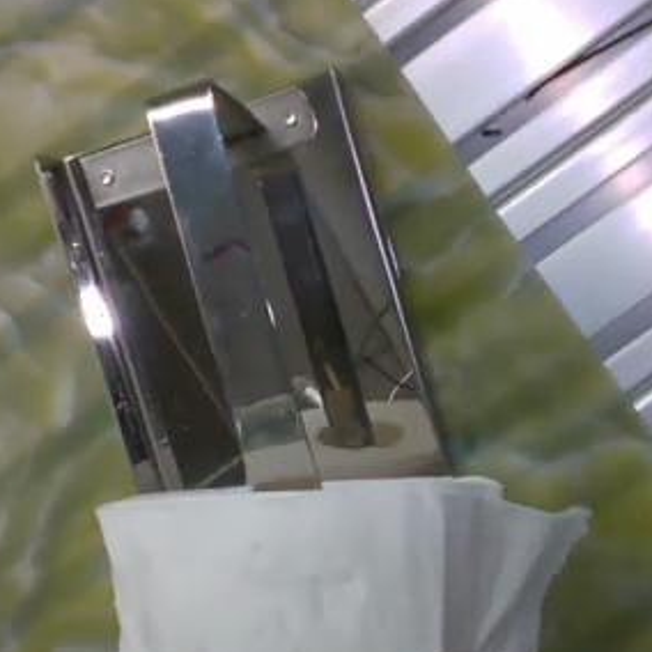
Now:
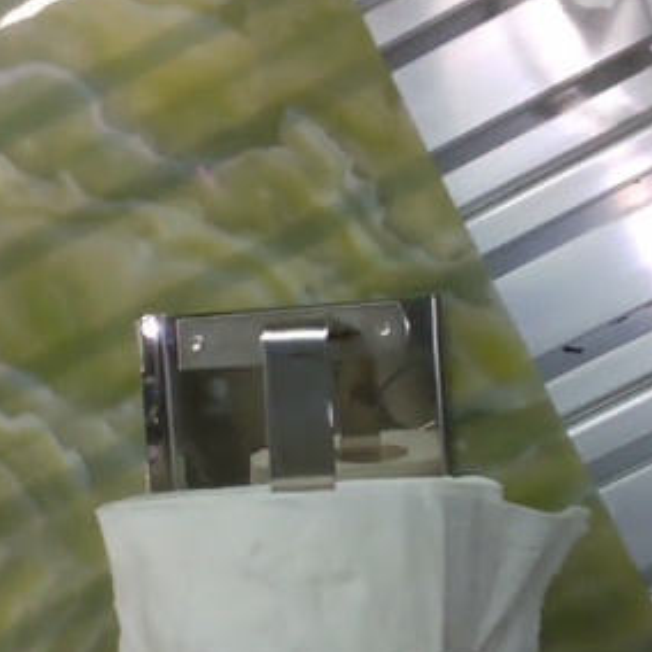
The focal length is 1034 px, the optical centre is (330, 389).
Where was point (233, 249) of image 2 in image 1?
[130, 77]
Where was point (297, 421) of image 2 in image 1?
[203, 193]
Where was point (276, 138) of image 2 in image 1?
out of view
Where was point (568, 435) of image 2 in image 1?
[498, 213]
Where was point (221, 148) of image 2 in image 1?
out of view
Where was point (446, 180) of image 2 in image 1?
out of view
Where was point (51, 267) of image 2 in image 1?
out of view
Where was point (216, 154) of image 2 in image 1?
out of view
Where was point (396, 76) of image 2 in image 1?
out of view
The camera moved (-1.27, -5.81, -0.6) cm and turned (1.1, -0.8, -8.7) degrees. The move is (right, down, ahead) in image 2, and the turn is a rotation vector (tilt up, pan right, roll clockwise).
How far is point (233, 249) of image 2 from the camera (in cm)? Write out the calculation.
Match in image 1: (130, 77)
Lens distortion: small
With the camera's turn undone = (130, 77) rotated by (-1.1, 0.8, 8.7) degrees = (194, 74)
Shift in y = 74 - 249 = -175 px
Pixels from centre = 74 - 389 = -315 px
Depth = (focal length * move down - pixels from centre * move ahead) / shift = (1034 * (-5.81) - (-315) * (-0.6)) / (-175) = (-6007.54 - 189) / (-175) = -6196.54 / (-175) = 35.4 cm
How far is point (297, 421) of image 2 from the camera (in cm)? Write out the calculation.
Match in image 1: (203, 193)
Lens distortion: small
With the camera's turn undone = (203, 193) rotated by (-1.1, 0.8, 8.7) degrees = (247, 198)
Shift in y = 198 - 421 = -223 px
Pixels from centre = 198 - 389 = -191 px
Depth = (focal length * move down - pixels from centre * move ahead) / shift = (1034 * (-5.81) - (-191) * (-0.6)) / (-223) = (-6007.54 - 114.6) / (-223) = -6122.14 / (-223) = 27.5 cm
